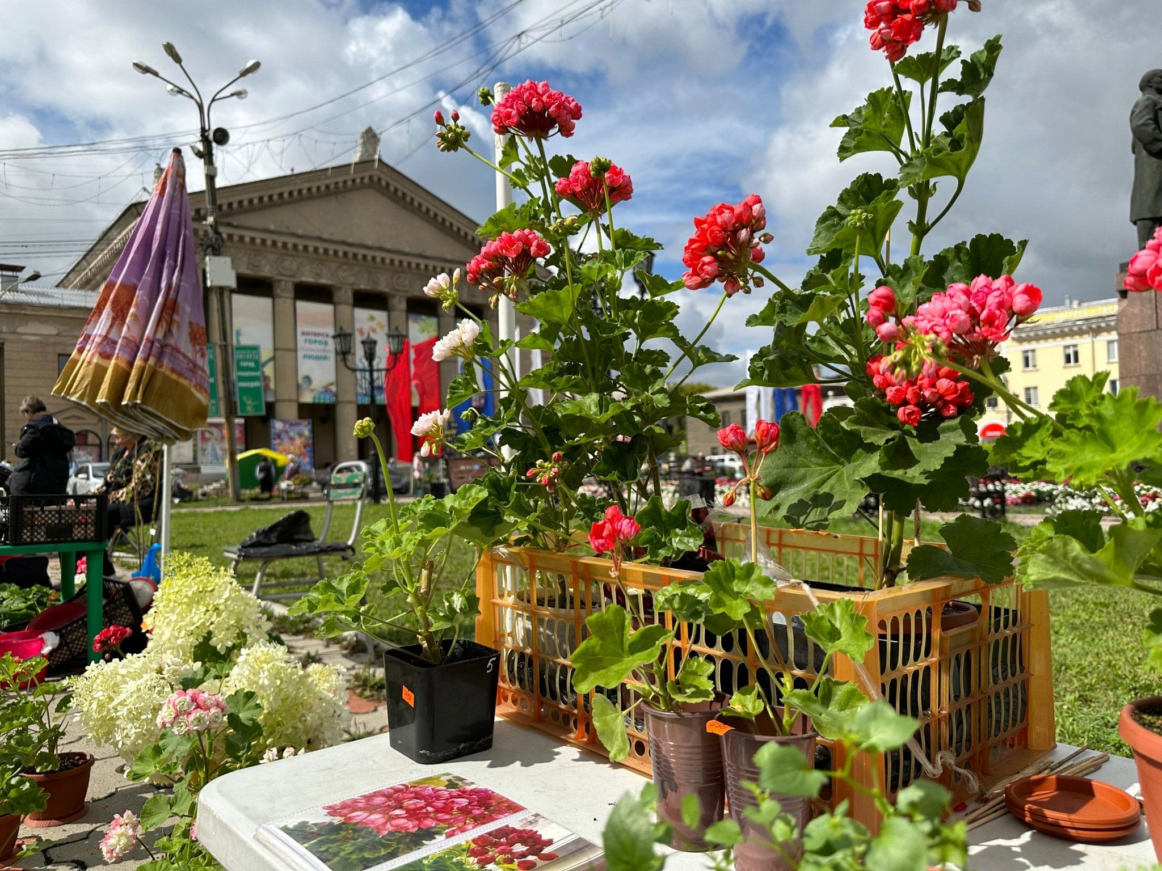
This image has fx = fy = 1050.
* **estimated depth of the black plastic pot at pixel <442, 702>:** 116.2 centimeters
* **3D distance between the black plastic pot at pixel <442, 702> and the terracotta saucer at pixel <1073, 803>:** 63.9 centimeters
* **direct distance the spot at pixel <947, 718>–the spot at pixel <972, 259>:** 45.5 centimeters
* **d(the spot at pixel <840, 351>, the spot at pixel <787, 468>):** 13.8 centimeters
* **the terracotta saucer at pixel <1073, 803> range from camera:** 95.5 centimeters
